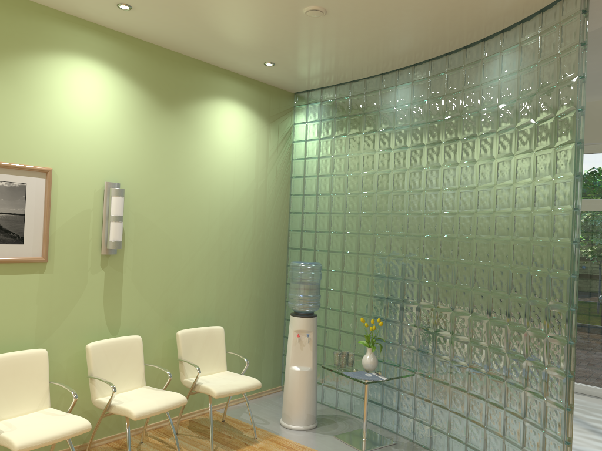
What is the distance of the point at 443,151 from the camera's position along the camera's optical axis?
4.39 meters

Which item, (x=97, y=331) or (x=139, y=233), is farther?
(x=139, y=233)

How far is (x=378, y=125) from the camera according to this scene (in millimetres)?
5041

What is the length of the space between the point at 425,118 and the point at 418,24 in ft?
3.14

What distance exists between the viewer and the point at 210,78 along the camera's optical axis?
195 inches

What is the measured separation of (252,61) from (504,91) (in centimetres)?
226

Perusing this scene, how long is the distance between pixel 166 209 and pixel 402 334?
2.40 meters

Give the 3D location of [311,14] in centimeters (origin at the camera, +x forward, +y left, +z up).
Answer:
(367, -7, 149)

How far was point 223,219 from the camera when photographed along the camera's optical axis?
514cm

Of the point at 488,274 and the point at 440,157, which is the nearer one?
the point at 488,274

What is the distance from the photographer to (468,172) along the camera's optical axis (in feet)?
13.6

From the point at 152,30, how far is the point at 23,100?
1140mm

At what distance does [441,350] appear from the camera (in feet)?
14.2

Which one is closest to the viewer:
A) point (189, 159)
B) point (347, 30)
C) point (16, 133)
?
point (16, 133)

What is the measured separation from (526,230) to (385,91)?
2.09 meters

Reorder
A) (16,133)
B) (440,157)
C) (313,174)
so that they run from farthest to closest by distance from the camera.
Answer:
(313,174) > (440,157) > (16,133)

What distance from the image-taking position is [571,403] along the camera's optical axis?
10.2 feet

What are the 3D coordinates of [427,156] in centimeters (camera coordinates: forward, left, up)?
(455, -110, 60)

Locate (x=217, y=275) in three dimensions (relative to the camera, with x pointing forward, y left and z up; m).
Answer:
(5.10, 0.82, -0.49)

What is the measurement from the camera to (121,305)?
4316 millimetres

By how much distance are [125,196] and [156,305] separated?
100cm

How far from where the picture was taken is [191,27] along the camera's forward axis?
4.08m
